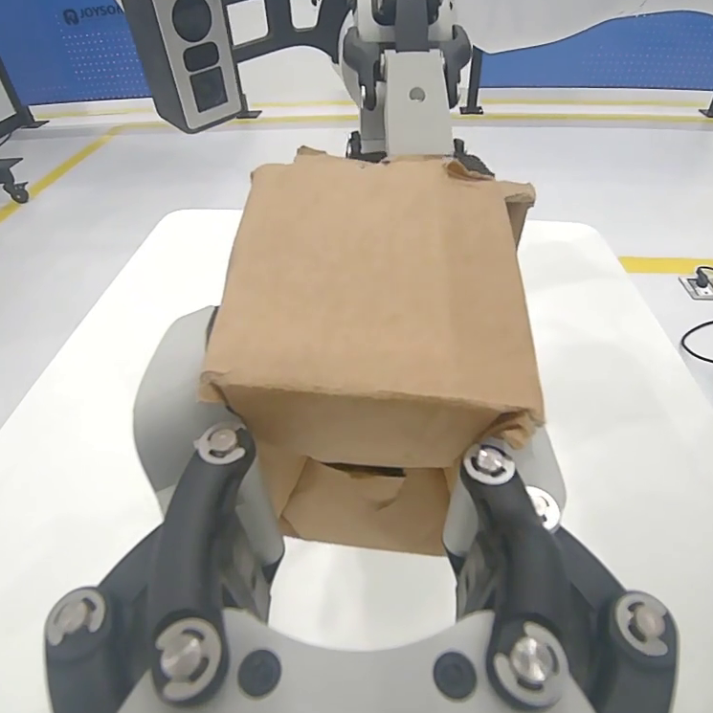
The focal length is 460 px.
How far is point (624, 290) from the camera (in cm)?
50.7
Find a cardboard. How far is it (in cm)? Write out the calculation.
Pixel: (373, 342)
Edges: (212, 331), (536, 367)
Size in the image = sqrt((536 - 212)**2 + (367 - 331)**2) = 326 px
Real size ~ 6.6 cm
Depth = focal length * real size / size in the image = 460 * 6.6 / 326 = 9.3 cm
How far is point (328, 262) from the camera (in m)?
0.10
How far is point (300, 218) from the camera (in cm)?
10.7
